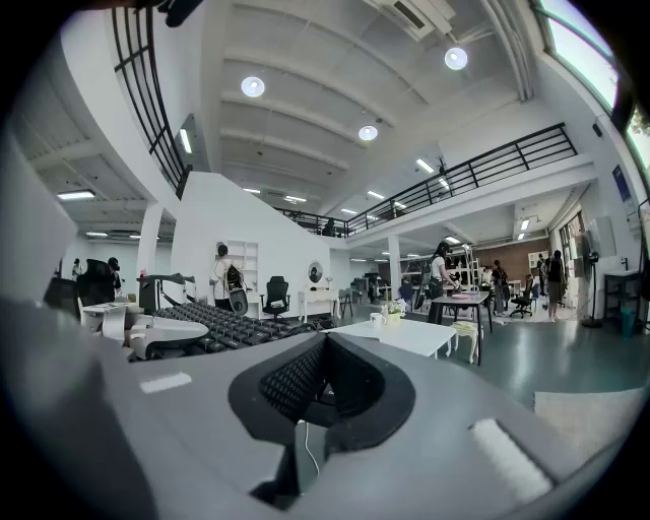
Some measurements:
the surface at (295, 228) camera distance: 3.97m.
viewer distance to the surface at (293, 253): 3.84m.
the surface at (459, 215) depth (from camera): 2.74m.
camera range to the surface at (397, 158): 4.60m.
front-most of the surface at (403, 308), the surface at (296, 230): The surface at (403, 308).
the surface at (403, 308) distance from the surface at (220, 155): 7.51m.
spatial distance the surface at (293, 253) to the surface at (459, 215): 4.08m.
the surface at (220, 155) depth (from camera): 4.70m.
